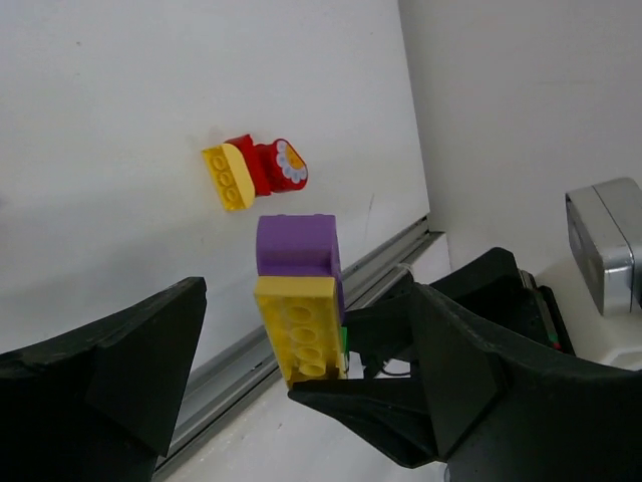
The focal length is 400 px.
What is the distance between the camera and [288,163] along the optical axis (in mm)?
421

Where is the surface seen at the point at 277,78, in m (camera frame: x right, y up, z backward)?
(-0.051, 0.194, -0.459)

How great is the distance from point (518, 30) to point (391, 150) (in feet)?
0.97

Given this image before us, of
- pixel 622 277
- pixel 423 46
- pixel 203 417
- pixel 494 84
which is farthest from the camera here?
pixel 423 46

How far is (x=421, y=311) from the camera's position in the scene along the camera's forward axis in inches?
5.02

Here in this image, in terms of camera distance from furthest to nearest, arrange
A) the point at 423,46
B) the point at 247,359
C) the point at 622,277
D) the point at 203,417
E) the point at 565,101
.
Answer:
the point at 423,46 > the point at 565,101 > the point at 247,359 > the point at 203,417 > the point at 622,277

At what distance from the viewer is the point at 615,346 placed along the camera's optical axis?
0.509 feet

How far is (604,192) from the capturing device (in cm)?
15.5

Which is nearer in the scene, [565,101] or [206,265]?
[206,265]

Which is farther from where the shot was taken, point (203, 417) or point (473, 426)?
point (203, 417)

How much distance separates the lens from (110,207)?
0.30m

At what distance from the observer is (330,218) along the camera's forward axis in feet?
0.57

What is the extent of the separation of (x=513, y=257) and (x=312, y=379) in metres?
0.12

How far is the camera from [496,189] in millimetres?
770

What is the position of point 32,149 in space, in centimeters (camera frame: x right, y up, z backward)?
(-19.5, 6.4, -26.3)

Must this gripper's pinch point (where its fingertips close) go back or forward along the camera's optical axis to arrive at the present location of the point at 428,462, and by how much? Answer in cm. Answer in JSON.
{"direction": "forward", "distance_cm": 5.7}

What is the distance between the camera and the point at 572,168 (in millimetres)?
683

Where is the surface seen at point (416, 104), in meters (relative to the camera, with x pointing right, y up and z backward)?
(0.197, 0.287, -0.808)

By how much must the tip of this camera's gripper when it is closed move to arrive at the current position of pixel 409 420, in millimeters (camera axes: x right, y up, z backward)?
(51, -71, -47)

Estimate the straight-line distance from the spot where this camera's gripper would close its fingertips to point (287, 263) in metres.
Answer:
0.02

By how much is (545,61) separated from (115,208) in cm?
70.5

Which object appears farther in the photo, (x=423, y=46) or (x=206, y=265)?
(x=423, y=46)

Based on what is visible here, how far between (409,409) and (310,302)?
7.2cm

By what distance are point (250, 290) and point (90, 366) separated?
34.1 cm

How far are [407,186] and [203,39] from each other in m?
0.46

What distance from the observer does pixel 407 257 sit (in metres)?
0.73

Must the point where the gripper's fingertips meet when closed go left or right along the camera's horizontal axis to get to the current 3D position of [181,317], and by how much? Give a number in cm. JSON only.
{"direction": "left", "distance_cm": 3.8}
